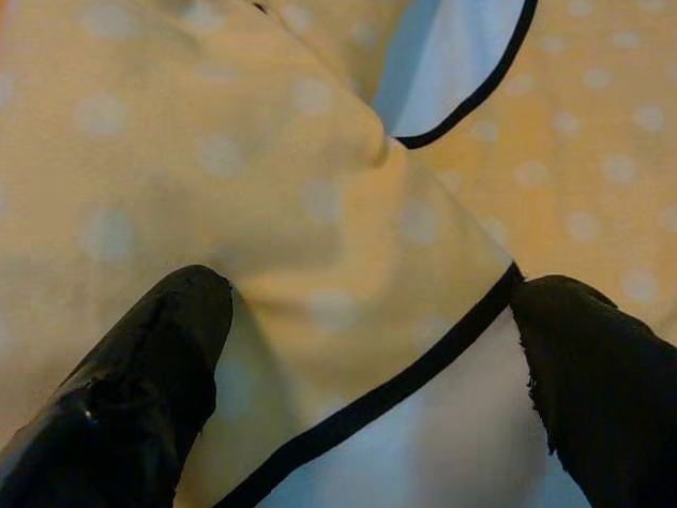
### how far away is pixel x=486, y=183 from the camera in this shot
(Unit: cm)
13.8

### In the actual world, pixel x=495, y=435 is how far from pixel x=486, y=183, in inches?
2.9

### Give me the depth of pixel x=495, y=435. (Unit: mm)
103

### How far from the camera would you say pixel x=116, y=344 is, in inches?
2.6

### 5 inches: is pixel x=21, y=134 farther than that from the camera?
no

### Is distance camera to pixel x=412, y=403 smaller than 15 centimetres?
yes

